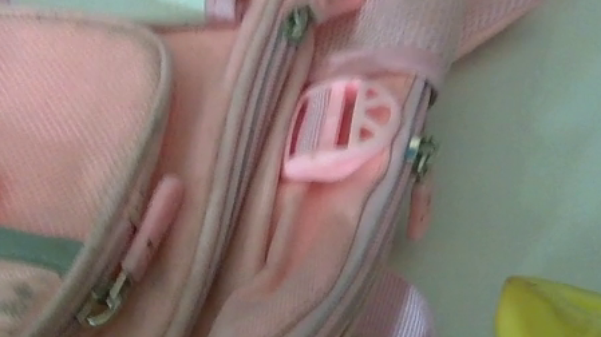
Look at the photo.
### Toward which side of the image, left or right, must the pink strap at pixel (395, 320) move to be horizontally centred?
left

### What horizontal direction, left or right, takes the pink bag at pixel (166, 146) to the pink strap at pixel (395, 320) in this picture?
right

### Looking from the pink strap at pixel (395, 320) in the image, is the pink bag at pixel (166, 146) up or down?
up

